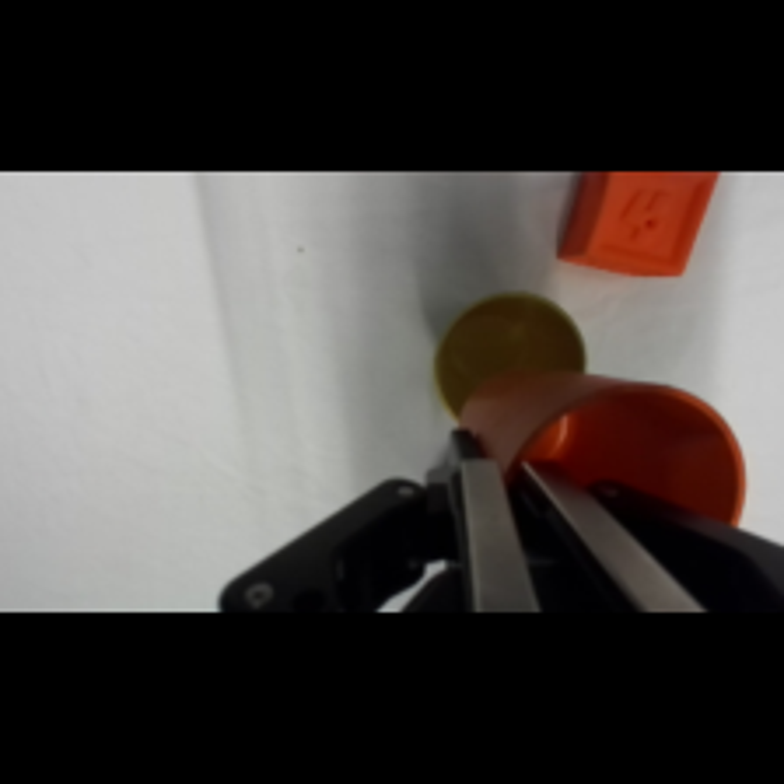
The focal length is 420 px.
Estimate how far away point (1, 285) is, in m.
0.32
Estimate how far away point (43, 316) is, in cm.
31.9
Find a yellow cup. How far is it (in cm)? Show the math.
Location: (509, 351)
Endpoints: (434, 370), (572, 320)
Span in the image = √((572 − 434)² + (370 − 320)²) = 147 px
Physical span ≈ 7.4 cm
Distance from the camera = focal length × physical span / span in the image = 420 × 7.4 / 147 = 21.1 cm
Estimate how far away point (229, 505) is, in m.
0.35
